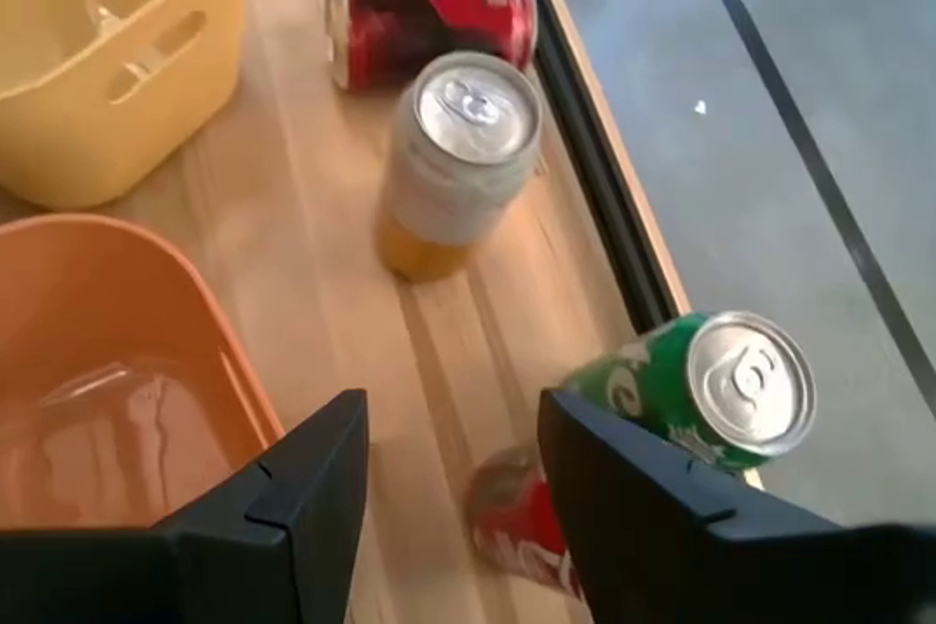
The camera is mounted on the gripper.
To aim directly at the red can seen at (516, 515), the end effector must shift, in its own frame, down.
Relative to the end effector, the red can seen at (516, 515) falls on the right.
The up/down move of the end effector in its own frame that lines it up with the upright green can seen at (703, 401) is 4.7 cm down.
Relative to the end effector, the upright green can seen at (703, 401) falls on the right.
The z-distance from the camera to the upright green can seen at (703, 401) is 20.7 cm.
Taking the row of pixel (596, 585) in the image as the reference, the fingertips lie above it.
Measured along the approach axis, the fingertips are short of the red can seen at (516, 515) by 8.1 cm.
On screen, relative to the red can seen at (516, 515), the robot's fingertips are higher.
